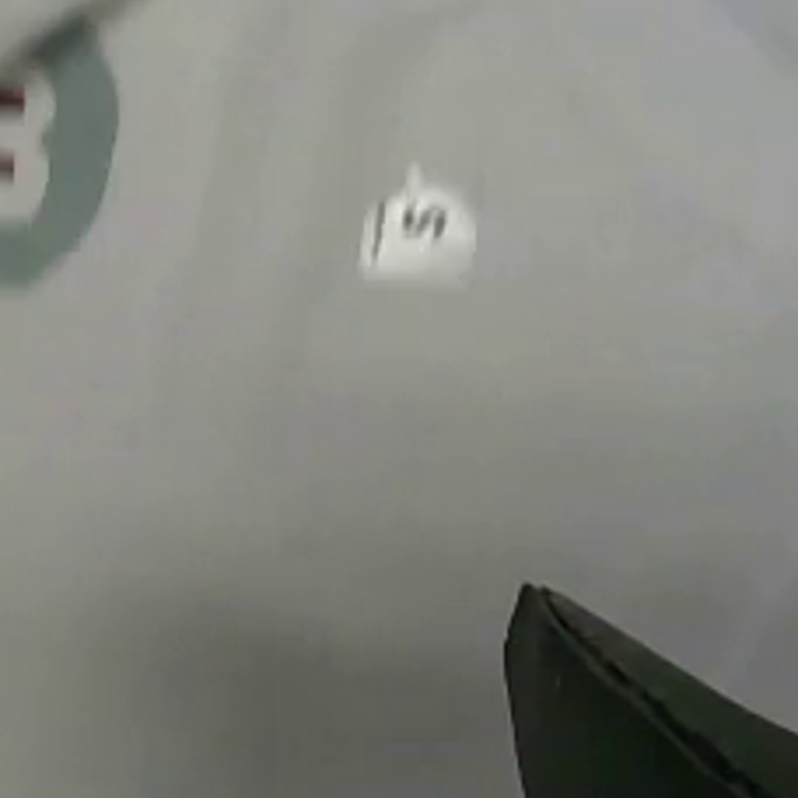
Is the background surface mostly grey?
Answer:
Yes, the background surface is mostly grey.
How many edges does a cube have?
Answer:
A cube has twelve edges.
Verify: width of the small label at pixel <414, 232> > 4 cm?
Answer:
No
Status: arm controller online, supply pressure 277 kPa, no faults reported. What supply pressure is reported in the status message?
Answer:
The reported supply pressure is 277 kPa.
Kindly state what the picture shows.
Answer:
The picture shows a blurry close view of a pale surface bearing a small marked white item and a partly visible coloured emblem, with a dark pointed form at one edge.
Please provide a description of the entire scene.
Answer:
A smooth, pale grey surface fills most of the view, with soft shadows falling across it. A small white piece with dark markings lies in the upper middle, and part of a rounded grey-green shape with white and red details appears at the upper left. A dark, pointed object extends into the lower right corner.
